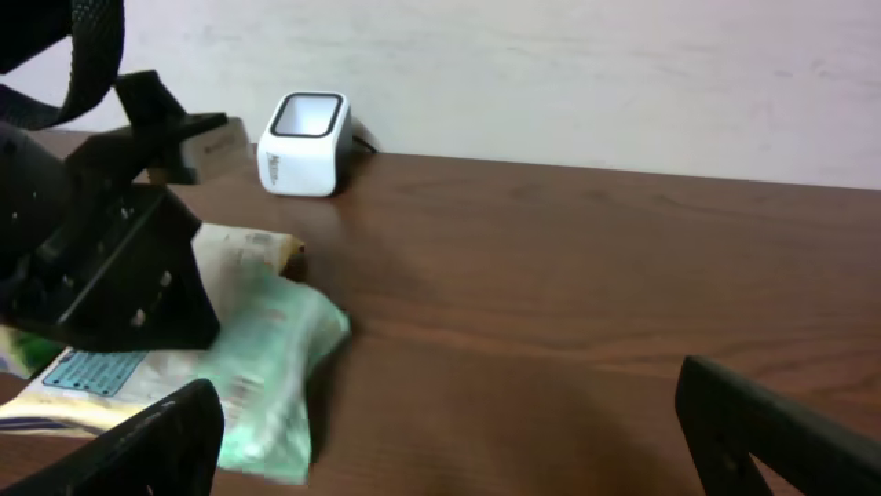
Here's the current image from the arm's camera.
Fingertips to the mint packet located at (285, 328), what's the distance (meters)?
0.201
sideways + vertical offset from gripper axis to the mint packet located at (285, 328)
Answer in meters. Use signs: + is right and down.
-0.093, 0.088
